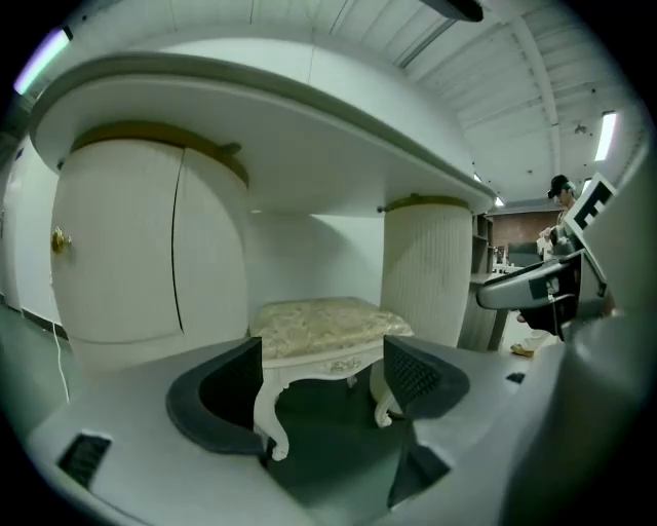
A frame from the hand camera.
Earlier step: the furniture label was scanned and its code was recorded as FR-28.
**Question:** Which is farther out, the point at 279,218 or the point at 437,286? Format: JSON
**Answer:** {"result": "point at 279,218"}

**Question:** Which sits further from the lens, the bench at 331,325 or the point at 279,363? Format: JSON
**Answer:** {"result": "bench at 331,325"}

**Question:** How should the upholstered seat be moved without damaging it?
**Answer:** Lift it by its solid frame rather than dragging it, so the carved legs and patterned fabric aren't strained or scuffed.

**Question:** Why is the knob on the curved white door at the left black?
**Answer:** The knob on that door isn't black; it is gold-coloured.

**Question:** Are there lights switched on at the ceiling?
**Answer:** Yes, bright lights are glowing up at the ceiling.

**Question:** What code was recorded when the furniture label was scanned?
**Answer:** The recorded code was FR-28.

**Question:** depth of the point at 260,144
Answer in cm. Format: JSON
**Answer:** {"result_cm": 16}

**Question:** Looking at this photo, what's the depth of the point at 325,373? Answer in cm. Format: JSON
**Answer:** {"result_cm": 27}

